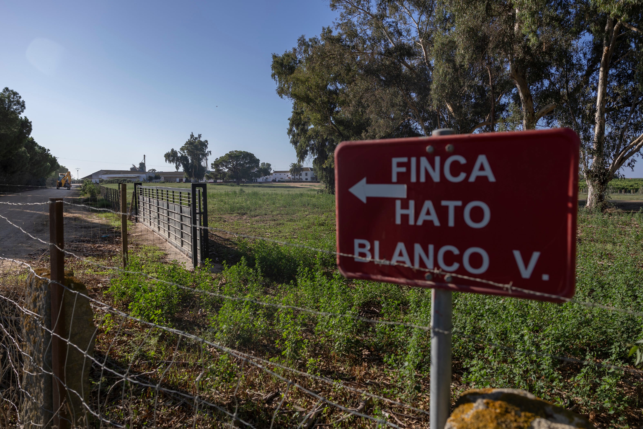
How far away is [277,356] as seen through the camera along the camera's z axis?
11.3 feet

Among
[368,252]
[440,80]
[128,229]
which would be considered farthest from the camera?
[440,80]

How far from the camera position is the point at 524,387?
2.81 meters

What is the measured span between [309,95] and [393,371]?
91.9ft

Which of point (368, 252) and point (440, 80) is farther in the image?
point (440, 80)

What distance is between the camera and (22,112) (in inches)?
1558

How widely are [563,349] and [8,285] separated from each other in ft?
23.4

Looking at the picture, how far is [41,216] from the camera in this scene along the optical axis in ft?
55.4

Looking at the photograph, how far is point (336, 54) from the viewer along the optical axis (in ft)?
77.9

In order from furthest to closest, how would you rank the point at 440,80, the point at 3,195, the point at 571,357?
the point at 3,195
the point at 440,80
the point at 571,357

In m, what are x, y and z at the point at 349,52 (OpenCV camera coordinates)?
(1.86, -10.86, 23.55)

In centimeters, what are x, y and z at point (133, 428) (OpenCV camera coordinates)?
(-141, 160, 262)

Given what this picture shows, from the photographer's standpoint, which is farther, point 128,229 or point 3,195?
point 3,195

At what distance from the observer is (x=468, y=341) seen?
3537 mm

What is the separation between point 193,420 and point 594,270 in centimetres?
641

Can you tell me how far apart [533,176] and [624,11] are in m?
18.2

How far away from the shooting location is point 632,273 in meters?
5.56

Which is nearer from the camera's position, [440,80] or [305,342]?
[305,342]

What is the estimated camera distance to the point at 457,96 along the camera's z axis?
2081 centimetres

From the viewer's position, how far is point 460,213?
114cm

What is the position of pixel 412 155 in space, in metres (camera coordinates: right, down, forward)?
(0.31, -0.20, 1.19)

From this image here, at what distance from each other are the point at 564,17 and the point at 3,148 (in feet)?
136

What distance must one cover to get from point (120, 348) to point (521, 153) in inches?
166
